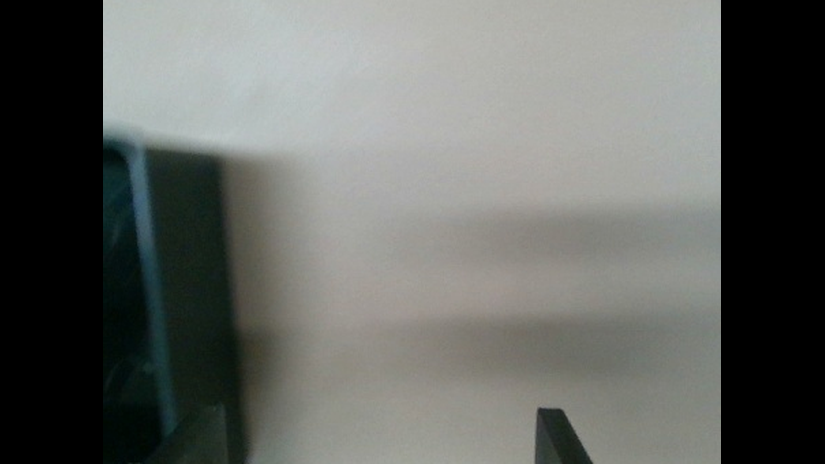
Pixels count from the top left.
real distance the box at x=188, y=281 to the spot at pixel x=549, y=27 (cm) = 24
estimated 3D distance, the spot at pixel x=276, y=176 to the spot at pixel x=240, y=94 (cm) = 5
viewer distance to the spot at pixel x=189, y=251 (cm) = 28
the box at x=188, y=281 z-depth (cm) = 28
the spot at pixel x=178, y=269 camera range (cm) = 27
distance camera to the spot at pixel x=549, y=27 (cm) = 30
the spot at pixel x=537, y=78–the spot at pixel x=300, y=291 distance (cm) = 19
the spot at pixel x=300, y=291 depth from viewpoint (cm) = 33
